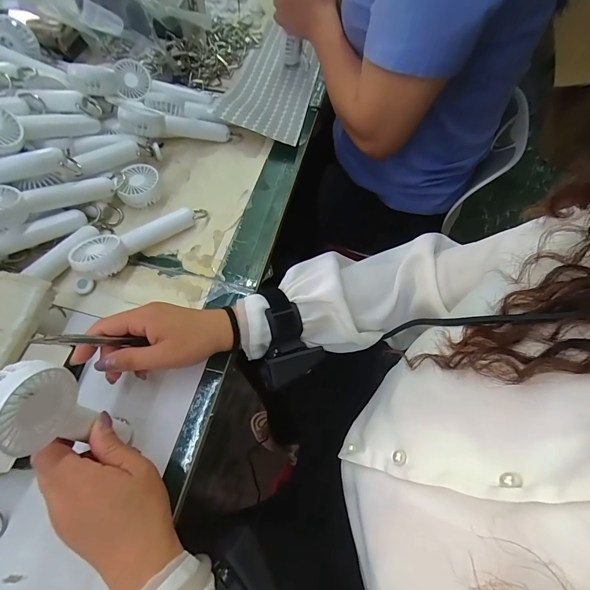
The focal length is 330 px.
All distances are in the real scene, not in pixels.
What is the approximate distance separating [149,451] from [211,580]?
0.12 meters

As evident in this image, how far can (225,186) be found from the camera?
47.4cm

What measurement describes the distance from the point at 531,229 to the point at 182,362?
1.011ft

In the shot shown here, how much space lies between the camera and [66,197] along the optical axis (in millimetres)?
394

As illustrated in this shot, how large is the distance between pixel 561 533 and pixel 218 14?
893 mm

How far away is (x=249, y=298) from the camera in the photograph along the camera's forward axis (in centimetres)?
35.3

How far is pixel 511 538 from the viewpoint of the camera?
0.16m

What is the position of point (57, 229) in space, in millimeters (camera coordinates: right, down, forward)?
(-277, -77, 388)

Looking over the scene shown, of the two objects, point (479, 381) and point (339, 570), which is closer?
point (479, 381)

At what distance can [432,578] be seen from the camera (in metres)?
0.18

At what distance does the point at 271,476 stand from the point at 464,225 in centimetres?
124.3

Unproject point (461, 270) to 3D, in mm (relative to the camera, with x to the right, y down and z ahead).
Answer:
(147, -22, 294)

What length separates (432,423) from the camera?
0.725 feet

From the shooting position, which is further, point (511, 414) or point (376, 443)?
point (376, 443)

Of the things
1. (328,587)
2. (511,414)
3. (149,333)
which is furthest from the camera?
(328,587)

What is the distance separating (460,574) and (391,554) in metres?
0.04

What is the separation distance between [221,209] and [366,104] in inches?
9.11

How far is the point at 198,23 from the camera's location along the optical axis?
1.775ft

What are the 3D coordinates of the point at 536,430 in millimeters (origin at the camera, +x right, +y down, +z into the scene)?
(128, 72, 177)

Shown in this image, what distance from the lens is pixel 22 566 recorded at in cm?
27.4

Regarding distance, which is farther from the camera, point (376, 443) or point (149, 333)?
point (149, 333)

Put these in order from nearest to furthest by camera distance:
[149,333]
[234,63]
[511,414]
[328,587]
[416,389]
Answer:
1. [511,414]
2. [416,389]
3. [149,333]
4. [328,587]
5. [234,63]

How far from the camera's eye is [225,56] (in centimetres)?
61.5
